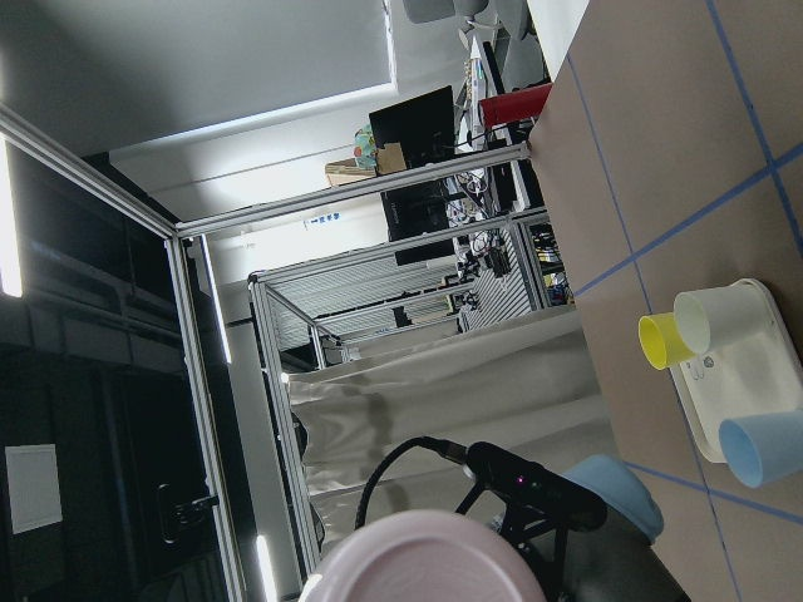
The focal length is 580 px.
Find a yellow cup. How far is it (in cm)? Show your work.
Position in the image: (665, 350)
Endpoints: (650, 315), (673, 362)
Size in the image = √((673 - 650)² + (362 - 315)²) = 52 px
Real size ≈ 6.9 cm
Distance from the camera = focal length · real size / size in the image = 580 · 6.9 / 52 = 77.0 cm
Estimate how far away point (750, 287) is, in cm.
66.6
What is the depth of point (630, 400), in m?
1.186
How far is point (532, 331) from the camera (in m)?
1.945
